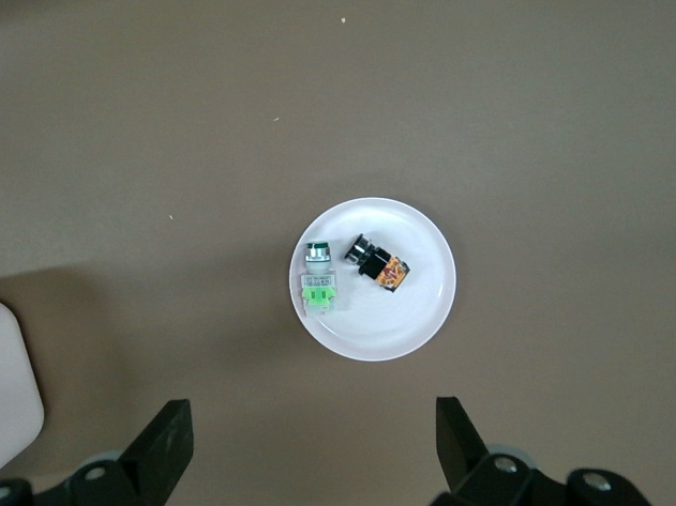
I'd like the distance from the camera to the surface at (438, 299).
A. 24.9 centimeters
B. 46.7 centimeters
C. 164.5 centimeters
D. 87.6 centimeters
B
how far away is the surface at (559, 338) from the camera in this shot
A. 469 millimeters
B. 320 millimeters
A
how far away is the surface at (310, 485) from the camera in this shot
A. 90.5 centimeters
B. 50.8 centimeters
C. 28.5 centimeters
B
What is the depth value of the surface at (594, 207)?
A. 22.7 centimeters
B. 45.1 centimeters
B
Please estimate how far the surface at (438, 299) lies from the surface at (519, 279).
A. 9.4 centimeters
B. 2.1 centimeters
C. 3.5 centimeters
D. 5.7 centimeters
A
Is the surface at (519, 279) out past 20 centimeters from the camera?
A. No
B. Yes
B
